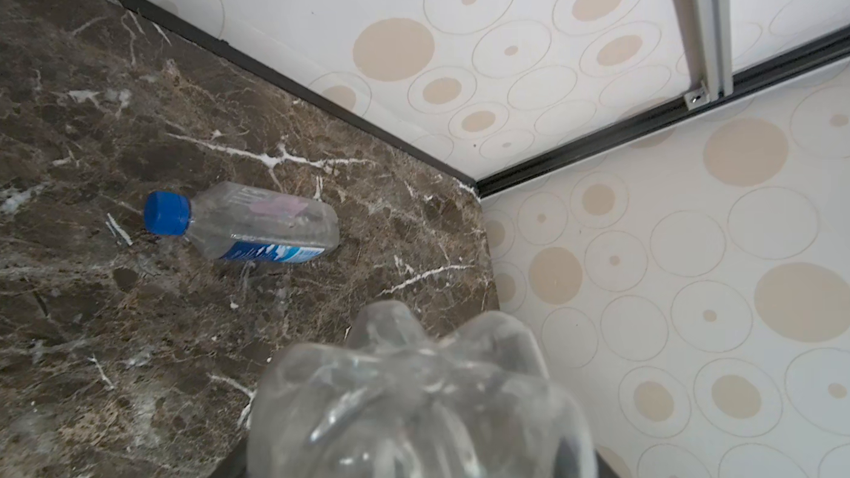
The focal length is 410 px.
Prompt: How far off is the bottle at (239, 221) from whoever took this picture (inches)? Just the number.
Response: 12.8

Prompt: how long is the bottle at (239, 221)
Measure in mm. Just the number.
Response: 163

